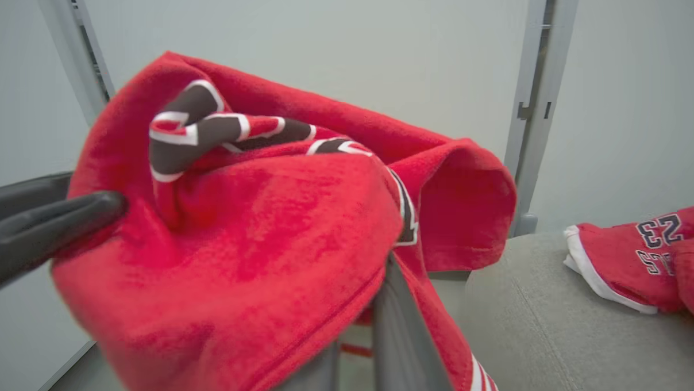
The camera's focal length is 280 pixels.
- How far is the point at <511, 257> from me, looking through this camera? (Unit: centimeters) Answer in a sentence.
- The estimated depth of the point at <511, 257> from the camera is 40.5 centimeters.
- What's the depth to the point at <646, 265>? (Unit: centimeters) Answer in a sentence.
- The range from the camera to the point at <646, 265> is 26.6 centimeters.
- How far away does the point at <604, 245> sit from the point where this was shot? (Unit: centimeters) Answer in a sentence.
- From the lens, the point at <604, 245> is about 30.1 centimeters away.
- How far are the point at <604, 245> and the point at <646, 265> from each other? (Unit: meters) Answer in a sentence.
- The vector from the point at <604, 245> to the point at <646, 265> has a length of 0.040 meters.
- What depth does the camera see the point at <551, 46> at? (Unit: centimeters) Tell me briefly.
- The point at <551, 46> sits 53.9 centimeters from the camera.
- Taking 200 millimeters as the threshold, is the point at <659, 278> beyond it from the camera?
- Yes.
